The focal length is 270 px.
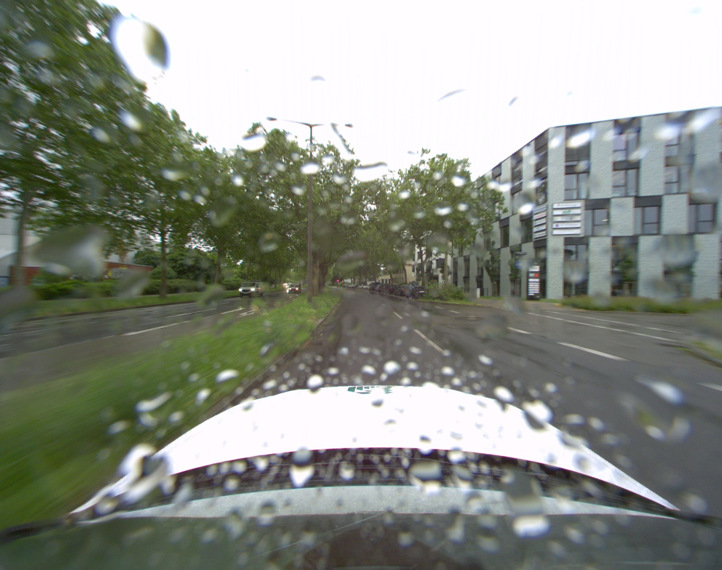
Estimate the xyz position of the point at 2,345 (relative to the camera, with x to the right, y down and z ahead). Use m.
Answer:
(-8.97, 1.52, 6.67)

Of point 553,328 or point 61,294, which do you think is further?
point 61,294

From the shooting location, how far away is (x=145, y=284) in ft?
104

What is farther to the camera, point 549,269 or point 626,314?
point 549,269

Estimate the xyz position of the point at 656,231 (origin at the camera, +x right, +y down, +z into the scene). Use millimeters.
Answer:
(28785, -5071, 26738)

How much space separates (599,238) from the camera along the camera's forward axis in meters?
26.8

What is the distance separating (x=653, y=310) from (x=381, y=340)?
19.1 metres

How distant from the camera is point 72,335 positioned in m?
8.03

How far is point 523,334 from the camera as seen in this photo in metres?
8.25

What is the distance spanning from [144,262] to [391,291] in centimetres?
4013

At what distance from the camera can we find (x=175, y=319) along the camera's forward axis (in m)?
11.7

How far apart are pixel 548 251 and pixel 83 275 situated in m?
50.3

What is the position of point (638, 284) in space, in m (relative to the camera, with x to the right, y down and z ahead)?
(26.47, 0.07, 26.29)

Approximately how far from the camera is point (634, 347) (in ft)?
21.7

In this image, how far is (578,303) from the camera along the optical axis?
1801 cm

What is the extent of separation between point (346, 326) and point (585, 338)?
24.0 ft

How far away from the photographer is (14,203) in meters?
15.6

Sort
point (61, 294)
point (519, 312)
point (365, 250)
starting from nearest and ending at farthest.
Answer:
point (519, 312) < point (61, 294) < point (365, 250)

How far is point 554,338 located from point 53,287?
33.6 metres

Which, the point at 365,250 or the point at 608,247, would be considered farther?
the point at 365,250

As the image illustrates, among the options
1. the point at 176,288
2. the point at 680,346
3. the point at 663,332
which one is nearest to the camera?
the point at 680,346

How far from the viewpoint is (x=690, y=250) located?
22494 millimetres

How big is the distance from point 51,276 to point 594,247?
52.2 metres
